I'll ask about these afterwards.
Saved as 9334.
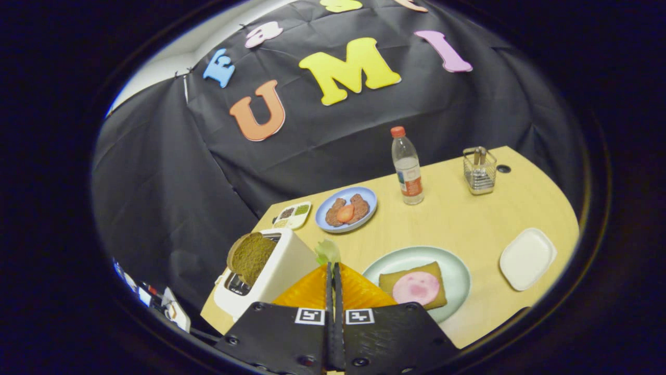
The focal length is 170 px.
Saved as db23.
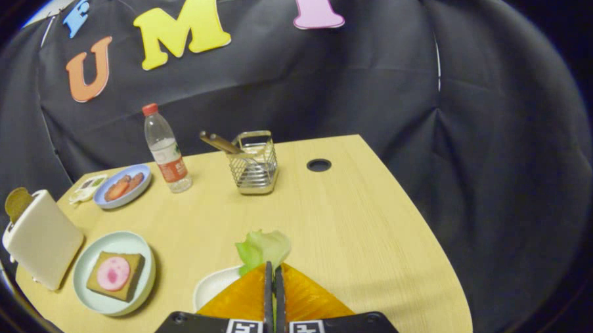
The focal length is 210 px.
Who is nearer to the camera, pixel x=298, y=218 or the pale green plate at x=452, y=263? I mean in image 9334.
The pale green plate at x=452, y=263
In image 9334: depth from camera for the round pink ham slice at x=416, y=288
8.3in
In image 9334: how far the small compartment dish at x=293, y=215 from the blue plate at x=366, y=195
11.6in
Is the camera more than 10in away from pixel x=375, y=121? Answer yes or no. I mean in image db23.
Yes
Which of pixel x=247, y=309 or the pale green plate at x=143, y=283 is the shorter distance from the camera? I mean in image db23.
Pixel x=247, y=309
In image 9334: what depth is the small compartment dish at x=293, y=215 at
24.7in
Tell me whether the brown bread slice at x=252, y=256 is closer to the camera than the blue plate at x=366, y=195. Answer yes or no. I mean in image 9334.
Yes
